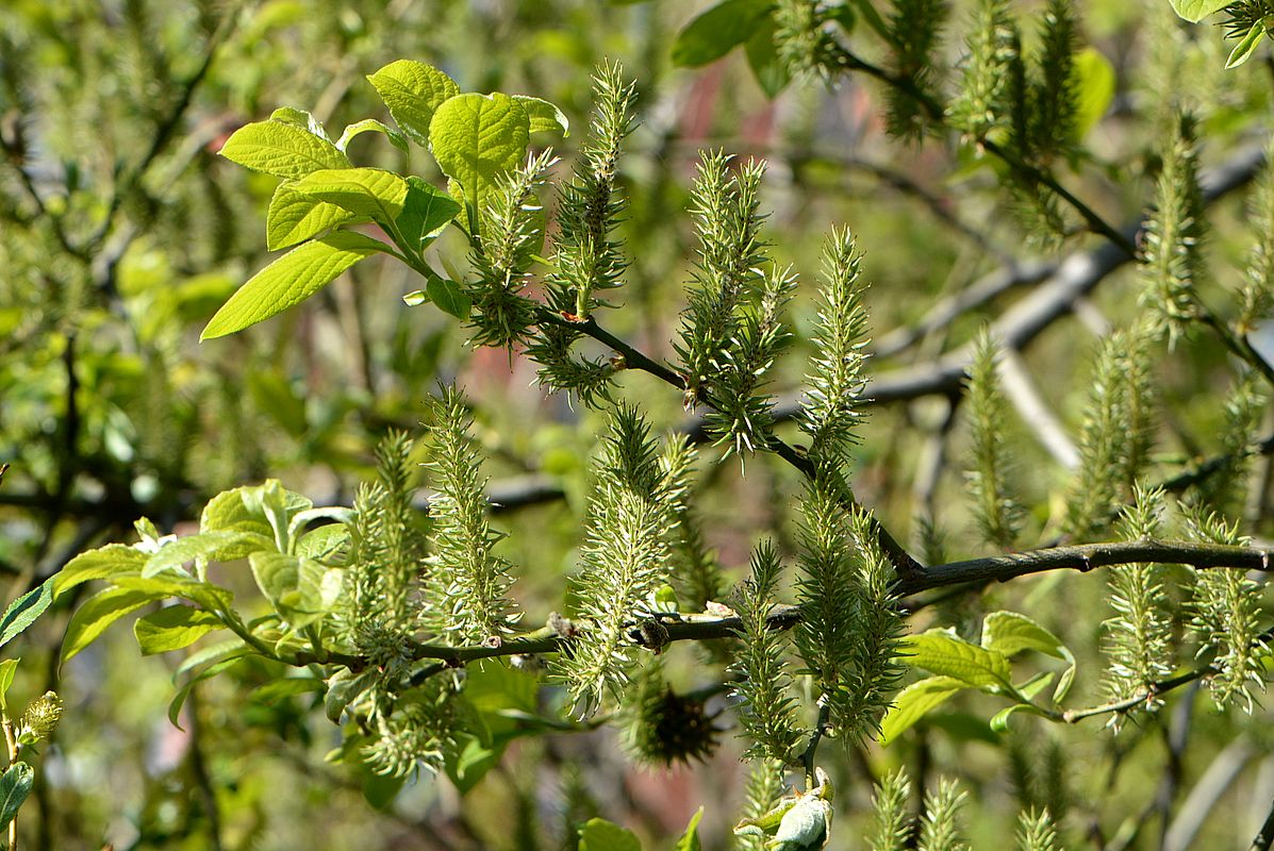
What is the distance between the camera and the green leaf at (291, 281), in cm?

I'd estimate 38.1 cm.

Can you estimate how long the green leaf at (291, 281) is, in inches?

Roughly 1.7 in.

